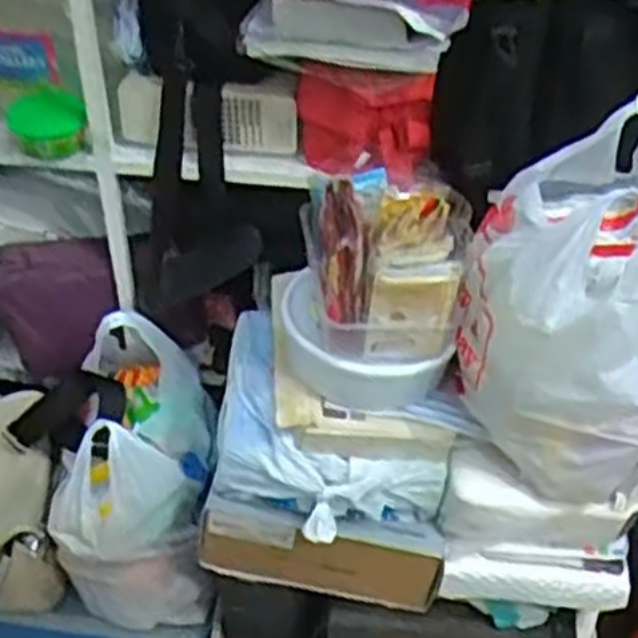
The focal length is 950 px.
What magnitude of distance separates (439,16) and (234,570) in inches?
26.35

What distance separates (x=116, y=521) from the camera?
3.673 ft

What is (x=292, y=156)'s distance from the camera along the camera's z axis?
118.3 cm

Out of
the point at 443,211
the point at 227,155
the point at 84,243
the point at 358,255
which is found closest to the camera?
the point at 358,255

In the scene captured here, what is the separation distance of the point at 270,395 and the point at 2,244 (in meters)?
0.47

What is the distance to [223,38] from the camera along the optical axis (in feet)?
3.71

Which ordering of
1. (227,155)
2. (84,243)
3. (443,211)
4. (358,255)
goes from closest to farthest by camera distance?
(358,255) → (443,211) → (227,155) → (84,243)

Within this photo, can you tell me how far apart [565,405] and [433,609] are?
0.34m

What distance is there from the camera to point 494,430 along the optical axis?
101.9 cm

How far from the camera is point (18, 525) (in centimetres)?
121.8

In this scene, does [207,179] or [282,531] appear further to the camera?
[207,179]

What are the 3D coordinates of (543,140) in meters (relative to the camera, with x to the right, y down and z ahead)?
(0.287, -0.228, 1.213)

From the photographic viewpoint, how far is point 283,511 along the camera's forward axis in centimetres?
105.0

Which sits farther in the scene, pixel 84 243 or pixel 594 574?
pixel 84 243

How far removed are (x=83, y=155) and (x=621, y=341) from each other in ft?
2.24

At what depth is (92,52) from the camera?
1.15 m

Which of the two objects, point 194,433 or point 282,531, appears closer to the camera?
point 282,531

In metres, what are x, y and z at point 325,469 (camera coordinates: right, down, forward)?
(0.006, 0.162, 1.025)

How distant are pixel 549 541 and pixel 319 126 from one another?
546mm

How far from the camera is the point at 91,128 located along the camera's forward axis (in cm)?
119.6

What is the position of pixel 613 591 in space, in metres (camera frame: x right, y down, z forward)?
(0.343, 0.319, 1.085)

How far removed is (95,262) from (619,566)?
2.586 feet

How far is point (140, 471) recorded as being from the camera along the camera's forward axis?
1.10 m
